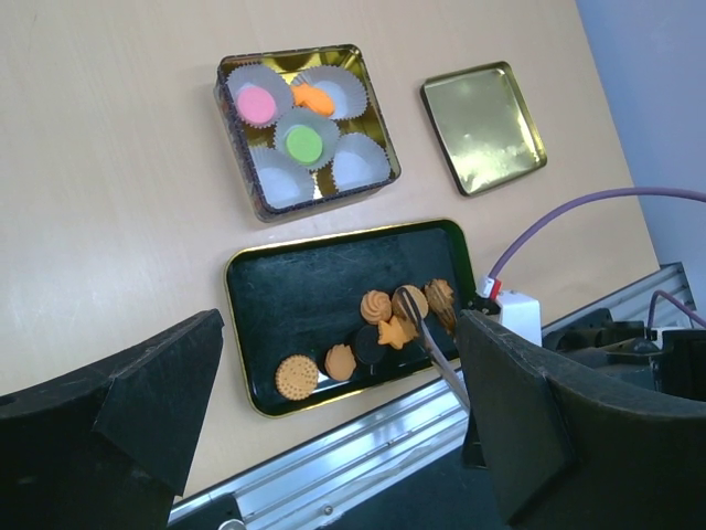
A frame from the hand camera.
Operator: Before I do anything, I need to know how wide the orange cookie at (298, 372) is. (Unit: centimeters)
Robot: Best guess: 4.7 cm.
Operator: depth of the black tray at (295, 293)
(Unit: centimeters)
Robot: I'd estimate 49.4 cm.
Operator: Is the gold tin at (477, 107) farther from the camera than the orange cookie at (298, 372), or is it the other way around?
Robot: The gold tin, by depth.
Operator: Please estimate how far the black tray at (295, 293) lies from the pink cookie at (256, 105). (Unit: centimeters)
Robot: They're about 21.7 cm apart.
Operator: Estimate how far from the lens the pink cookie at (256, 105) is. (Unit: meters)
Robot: Looks like 0.486 m.
